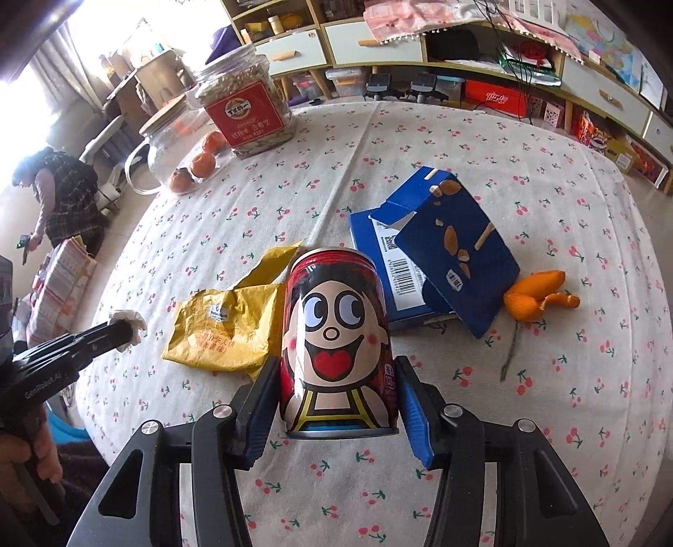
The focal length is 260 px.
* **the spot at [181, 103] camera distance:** 22 cm
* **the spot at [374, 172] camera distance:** 24 cm
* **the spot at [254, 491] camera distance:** 14 cm
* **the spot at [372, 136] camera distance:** 26 cm
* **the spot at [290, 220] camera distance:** 23 cm
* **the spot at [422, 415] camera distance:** 7 cm
